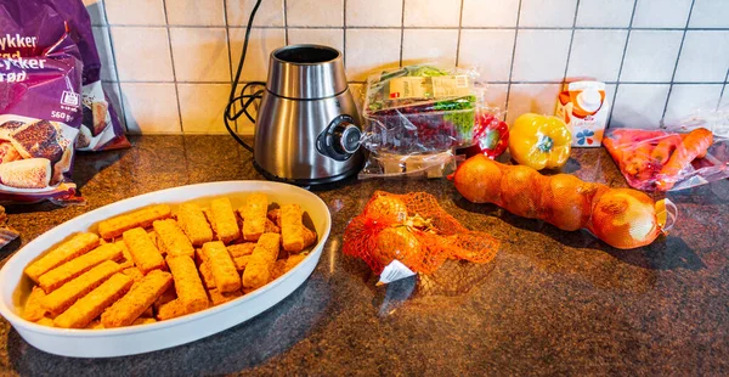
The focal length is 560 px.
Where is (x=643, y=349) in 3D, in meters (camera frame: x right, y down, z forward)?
(0.33, 0.19, 0.66)

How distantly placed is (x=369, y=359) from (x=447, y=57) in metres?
0.65

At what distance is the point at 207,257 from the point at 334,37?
525mm

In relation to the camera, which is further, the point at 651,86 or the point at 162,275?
the point at 651,86

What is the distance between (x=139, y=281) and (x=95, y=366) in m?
0.11

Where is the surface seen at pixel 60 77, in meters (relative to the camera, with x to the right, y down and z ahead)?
(-0.49, -0.18, 0.90)

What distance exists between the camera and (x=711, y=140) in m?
1.04

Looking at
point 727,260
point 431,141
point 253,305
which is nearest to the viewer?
point 253,305

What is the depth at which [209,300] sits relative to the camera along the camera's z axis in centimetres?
68

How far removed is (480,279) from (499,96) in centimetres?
49

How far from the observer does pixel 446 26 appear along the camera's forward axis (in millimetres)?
1050

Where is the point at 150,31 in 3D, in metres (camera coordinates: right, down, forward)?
(-0.40, -0.29, 1.04)

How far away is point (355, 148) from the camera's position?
958 millimetres

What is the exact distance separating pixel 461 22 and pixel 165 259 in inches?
26.6

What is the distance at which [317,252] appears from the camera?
72 centimetres

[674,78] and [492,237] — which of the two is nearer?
[492,237]

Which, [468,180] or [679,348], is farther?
[468,180]

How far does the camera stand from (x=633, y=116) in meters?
1.15

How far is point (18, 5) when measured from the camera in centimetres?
90

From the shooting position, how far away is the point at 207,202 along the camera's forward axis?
873 mm

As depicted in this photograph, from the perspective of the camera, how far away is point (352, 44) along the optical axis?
1.07m

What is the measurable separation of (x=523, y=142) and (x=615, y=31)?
28cm

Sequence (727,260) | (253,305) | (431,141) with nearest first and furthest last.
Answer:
(253,305), (727,260), (431,141)
